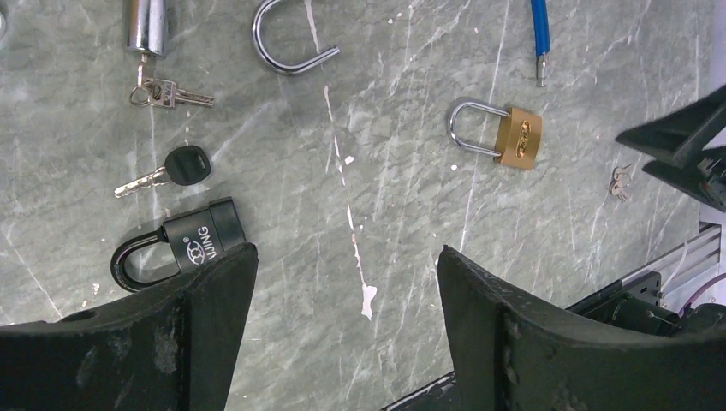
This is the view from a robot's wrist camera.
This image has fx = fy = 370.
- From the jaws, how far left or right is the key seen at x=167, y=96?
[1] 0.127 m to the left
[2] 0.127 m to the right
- 1
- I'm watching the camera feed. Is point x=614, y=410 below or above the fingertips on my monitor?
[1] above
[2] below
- 2
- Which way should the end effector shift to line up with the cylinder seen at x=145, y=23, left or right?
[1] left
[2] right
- 1
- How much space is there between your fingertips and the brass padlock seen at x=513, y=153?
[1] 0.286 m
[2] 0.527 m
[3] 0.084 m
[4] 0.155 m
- 1
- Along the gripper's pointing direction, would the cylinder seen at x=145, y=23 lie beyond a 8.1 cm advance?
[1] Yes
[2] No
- 1
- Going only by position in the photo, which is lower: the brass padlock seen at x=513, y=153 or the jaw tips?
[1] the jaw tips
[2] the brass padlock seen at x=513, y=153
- 1
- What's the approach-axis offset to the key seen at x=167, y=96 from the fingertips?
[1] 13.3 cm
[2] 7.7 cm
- 1
